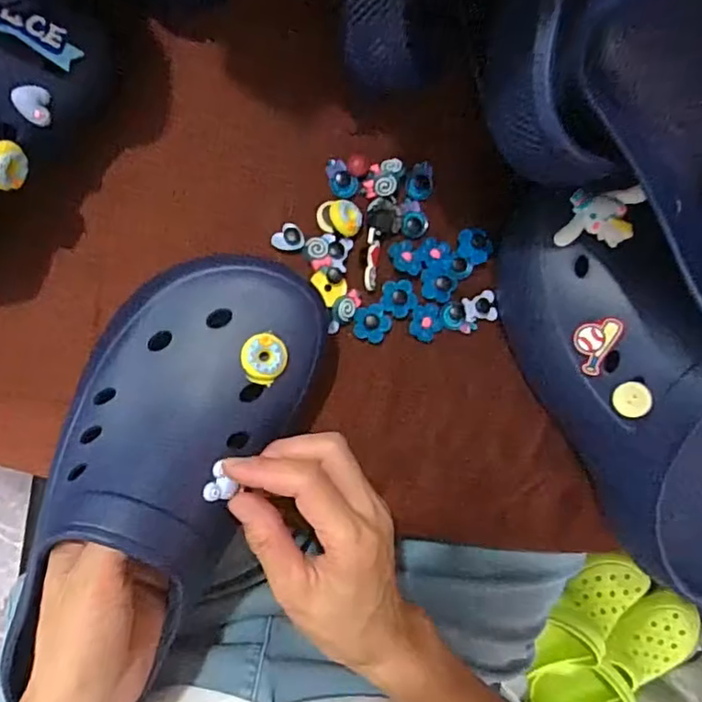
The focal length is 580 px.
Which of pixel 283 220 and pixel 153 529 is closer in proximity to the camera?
pixel 153 529

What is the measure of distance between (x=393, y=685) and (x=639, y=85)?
0.318 m

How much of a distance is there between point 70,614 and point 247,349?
143 millimetres

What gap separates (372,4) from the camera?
0.318m

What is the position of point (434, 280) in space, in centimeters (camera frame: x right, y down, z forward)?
(5.6, -4.7, 39.2)

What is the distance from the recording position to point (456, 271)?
1.292ft

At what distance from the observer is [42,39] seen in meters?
0.301

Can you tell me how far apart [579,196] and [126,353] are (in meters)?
0.280

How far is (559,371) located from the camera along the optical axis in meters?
0.374

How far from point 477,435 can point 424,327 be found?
0.085m

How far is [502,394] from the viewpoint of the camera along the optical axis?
1.310 feet

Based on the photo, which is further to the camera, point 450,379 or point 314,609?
point 450,379

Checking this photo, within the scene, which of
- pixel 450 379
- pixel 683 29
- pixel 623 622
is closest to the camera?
pixel 683 29

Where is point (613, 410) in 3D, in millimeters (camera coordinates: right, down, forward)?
(158, 36, 351)

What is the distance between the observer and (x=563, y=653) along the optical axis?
94.6 centimetres

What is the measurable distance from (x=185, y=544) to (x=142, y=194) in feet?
0.720

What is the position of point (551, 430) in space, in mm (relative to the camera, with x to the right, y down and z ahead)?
(138, 54, 400)

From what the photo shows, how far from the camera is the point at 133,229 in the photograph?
372mm

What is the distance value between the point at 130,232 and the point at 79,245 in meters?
0.032

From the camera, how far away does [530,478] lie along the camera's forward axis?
1.365ft

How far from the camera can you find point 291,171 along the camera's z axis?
38.7 cm

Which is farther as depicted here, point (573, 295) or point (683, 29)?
point (573, 295)

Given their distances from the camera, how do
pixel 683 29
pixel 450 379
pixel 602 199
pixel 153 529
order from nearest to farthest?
pixel 683 29 → pixel 153 529 → pixel 602 199 → pixel 450 379
